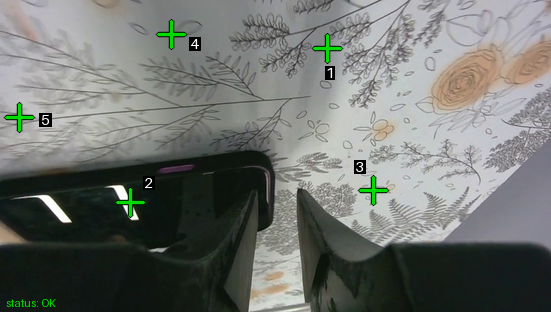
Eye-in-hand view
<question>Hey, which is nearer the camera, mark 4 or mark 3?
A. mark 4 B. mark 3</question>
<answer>A. mark 4</answer>
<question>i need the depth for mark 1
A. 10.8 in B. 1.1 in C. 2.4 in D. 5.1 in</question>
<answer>D. 5.1 in</answer>
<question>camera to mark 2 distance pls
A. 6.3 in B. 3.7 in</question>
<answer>A. 6.3 in</answer>
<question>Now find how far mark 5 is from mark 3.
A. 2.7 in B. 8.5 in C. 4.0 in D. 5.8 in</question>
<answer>B. 8.5 in</answer>
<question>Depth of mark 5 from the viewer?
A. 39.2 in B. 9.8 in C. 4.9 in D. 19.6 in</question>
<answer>C. 4.9 in</answer>
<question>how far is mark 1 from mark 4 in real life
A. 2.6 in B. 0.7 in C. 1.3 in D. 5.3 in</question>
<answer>A. 2.6 in</answer>
